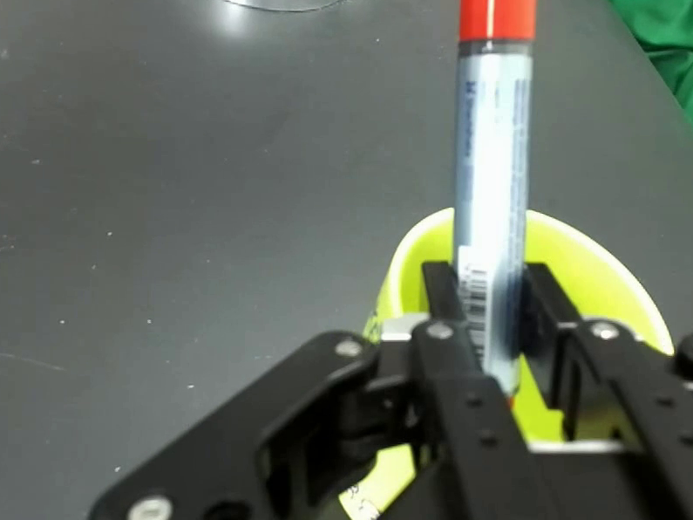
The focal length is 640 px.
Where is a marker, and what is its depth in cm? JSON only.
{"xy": [496, 6], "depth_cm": 14.8}
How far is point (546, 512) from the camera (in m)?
0.07
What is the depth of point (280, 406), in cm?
10.3
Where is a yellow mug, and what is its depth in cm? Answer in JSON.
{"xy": [601, 285], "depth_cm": 20.3}
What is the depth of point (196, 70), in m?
0.39
